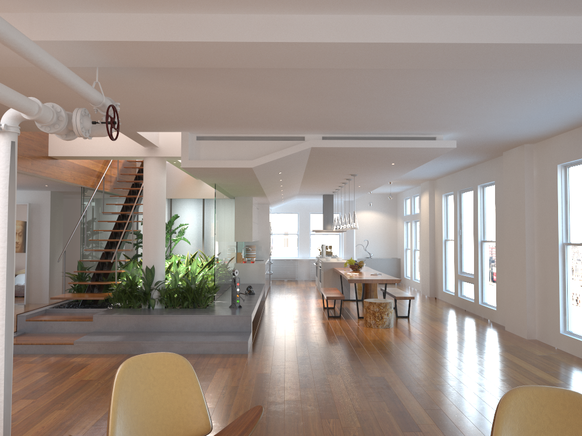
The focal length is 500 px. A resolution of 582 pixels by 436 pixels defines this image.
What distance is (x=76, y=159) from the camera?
763cm

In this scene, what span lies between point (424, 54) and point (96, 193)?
7694 millimetres

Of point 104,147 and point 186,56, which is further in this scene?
point 104,147

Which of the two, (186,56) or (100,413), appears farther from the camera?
(100,413)

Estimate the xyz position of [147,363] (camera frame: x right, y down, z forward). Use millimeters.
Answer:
(-830, 843, 2914)

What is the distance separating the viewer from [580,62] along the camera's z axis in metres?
3.47

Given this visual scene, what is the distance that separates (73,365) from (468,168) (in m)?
7.45

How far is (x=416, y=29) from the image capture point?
3.12m

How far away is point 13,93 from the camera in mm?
2975

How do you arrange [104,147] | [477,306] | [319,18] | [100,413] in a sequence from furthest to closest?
[477,306] > [104,147] > [100,413] > [319,18]

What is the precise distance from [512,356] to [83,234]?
23.2ft

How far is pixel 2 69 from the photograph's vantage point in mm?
3885

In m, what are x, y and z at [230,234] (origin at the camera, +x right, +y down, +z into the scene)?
(-1.24, 0.33, 10.30)

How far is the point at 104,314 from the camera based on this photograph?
668 cm

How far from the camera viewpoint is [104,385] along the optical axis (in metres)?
4.78

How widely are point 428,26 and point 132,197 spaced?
7648mm

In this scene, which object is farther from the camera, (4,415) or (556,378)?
(556,378)

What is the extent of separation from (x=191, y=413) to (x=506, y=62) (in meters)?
3.04

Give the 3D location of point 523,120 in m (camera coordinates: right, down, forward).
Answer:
(2.57, -1.08, 5.58)

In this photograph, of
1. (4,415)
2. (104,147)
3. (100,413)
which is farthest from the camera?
(104,147)

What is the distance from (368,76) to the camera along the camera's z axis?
13.3 feet

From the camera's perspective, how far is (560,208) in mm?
6385

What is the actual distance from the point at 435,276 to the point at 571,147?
599cm
